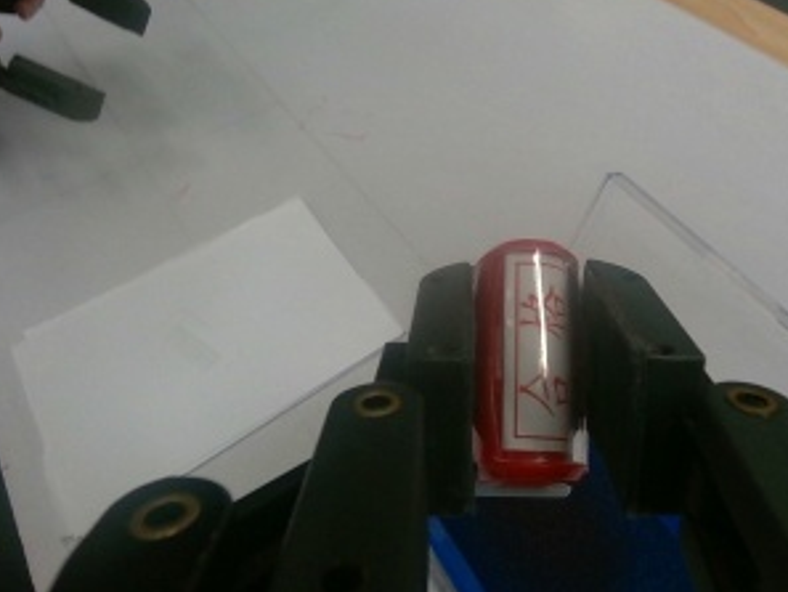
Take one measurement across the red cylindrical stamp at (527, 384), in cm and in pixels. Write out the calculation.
Physical size ≈ 4.4 cm
Edge pixels: (522, 240), (532, 484)
Size in pixels = √((532 - 522)² + (484 - 240)²) = 244 px
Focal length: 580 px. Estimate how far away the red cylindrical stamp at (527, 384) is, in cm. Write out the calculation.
Distance = focal length · physical size / size in pixels = 580 · 4.4 / 244 = 10.5 cm
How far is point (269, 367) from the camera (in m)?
0.260
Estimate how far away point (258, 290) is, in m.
0.284
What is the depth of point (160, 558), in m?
0.052
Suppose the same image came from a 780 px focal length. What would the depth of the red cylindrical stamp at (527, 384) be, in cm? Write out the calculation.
Distance = focal length · physical size / size in pixels = 780 · 4.4 / 244 = 14.1 cm
